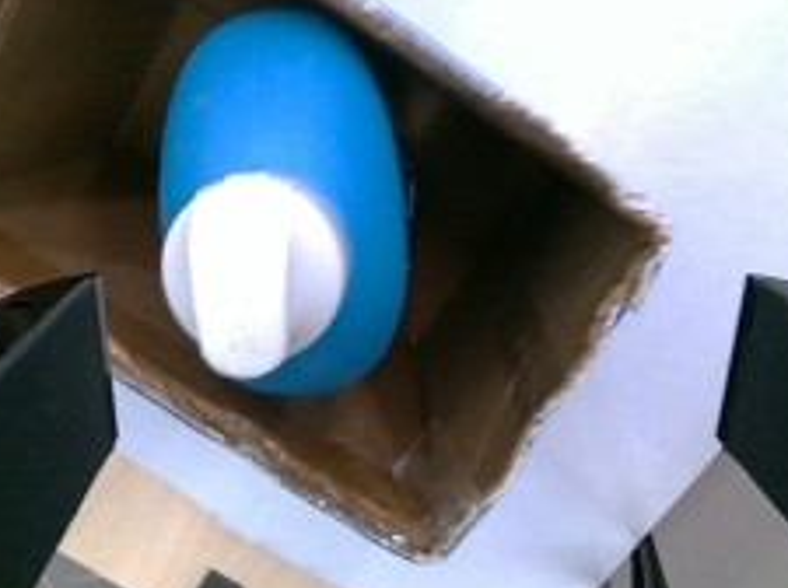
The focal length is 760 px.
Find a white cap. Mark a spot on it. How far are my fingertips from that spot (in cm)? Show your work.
Where the fingertips would meet: at (415, 347), depth ≈ 11.4 cm
White cap: at (285, 208), depth ≈ 12.6 cm
Forward = object depth - fingertip depth = 12.6 - 11.4 = 1.2 cm
Right of the fingertips ≈ -2.0 cm
Down from the fingertips ≈ -2.2 cm
Total distance = sqrt(forward^2 + right^2 + down^2) = sqrt(1.2^2 + (-2.0)^2 + (-2.2)^2) = 3.2 cm
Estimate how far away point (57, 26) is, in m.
0.196
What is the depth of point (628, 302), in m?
0.160
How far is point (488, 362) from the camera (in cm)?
22.4
